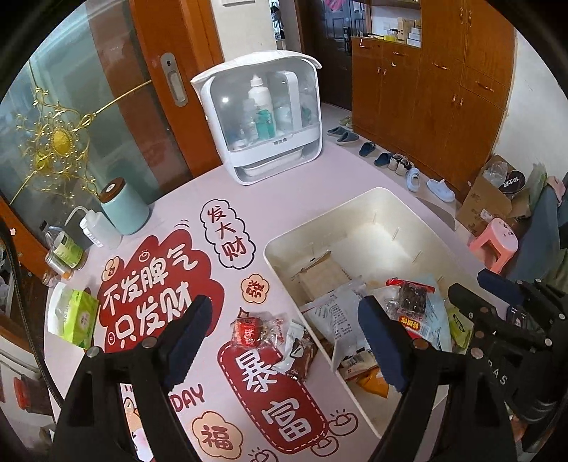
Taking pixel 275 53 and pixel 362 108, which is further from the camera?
pixel 362 108

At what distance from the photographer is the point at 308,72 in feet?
1.236

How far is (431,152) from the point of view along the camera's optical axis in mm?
1367

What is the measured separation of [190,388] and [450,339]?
1.332 ft

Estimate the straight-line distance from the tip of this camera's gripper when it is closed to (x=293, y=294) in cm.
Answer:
18.8

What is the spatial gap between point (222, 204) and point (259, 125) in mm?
208

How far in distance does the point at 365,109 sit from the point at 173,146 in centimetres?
189.0

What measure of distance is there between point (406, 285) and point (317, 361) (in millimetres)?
166

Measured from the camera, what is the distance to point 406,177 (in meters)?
1.544

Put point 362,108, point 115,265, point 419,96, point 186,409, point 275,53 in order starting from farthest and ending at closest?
point 362,108 > point 419,96 > point 115,265 > point 275,53 > point 186,409

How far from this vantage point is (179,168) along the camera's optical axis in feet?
1.943

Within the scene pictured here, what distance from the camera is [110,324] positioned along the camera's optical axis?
349 millimetres

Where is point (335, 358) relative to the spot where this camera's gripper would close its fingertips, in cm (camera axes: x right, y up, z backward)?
(5.5, -8.5, -6.6)

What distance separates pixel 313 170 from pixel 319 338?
1.398ft

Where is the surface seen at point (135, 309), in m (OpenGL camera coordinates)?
(-0.310, -0.144, -0.369)

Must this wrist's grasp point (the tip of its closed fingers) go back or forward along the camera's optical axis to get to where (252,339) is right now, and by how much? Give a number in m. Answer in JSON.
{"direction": "forward", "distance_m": 0.162}

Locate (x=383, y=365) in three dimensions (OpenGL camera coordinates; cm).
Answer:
(4.4, -5.4, -7.7)

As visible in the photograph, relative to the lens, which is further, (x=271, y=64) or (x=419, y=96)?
(x=419, y=96)

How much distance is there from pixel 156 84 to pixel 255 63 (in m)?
0.268

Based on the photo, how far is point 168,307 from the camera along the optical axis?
36.7cm

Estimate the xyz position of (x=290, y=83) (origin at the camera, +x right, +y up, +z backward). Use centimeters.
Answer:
(1.7, 33.0, -37.2)

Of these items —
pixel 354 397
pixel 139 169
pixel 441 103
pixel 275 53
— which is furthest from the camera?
pixel 441 103

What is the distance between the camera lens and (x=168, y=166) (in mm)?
574

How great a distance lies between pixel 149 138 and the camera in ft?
1.582

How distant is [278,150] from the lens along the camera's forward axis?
47.1 cm

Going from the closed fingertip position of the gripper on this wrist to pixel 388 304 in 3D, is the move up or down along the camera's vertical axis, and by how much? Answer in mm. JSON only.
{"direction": "down", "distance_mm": 46}

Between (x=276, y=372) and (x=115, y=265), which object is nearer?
(x=276, y=372)
